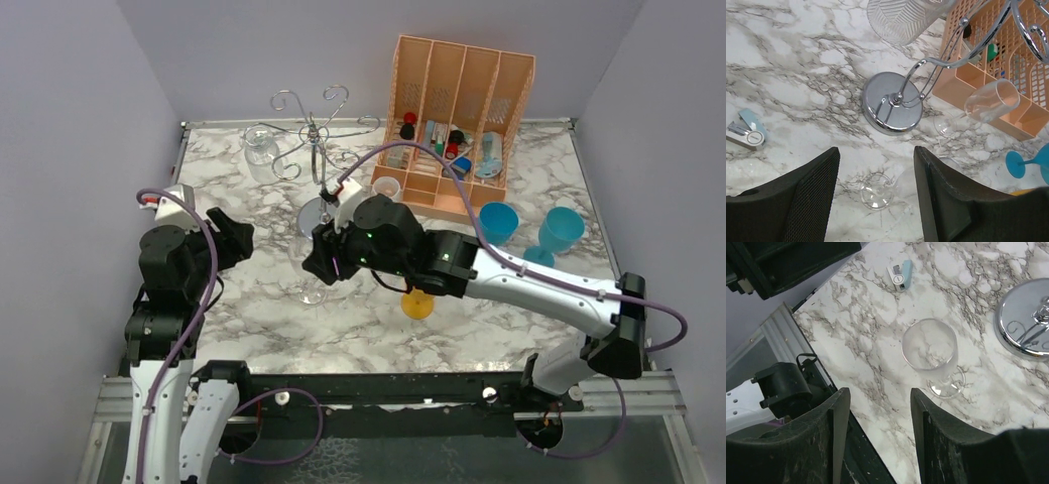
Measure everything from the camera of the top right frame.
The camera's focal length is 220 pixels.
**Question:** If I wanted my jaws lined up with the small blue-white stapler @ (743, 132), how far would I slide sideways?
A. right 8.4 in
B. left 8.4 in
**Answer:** B. left 8.4 in

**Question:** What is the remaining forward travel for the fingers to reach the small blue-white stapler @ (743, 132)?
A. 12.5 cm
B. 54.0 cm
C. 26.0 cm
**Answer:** A. 12.5 cm

